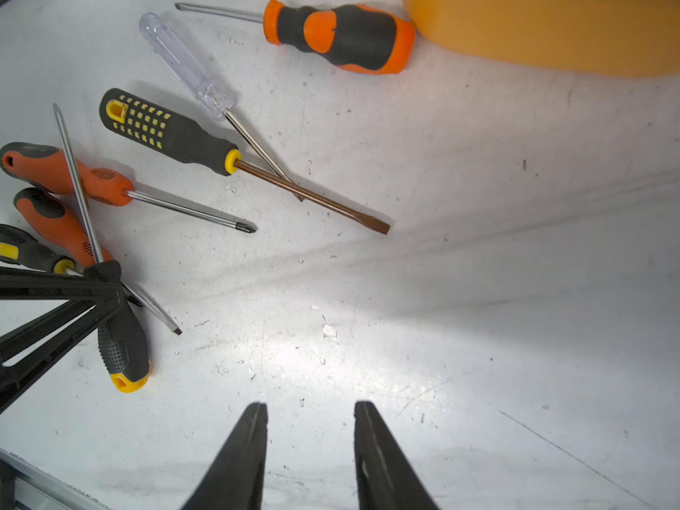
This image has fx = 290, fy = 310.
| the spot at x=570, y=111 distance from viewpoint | 14.5 centimetres |
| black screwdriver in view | Yes |
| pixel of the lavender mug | Not in view |
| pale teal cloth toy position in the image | Not in this picture |
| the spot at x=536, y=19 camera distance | 14.1 centimetres |
